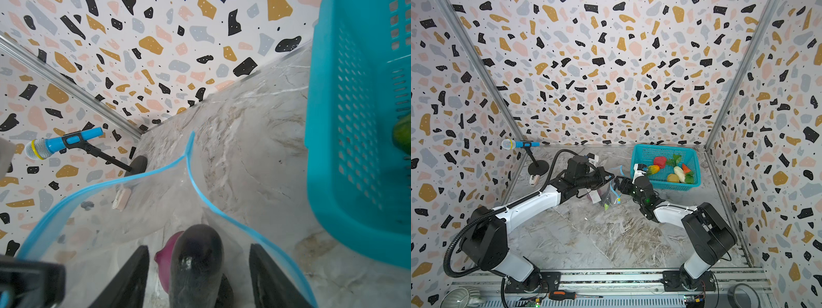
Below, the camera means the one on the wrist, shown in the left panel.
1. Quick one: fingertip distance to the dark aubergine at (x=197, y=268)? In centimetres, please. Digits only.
3.9
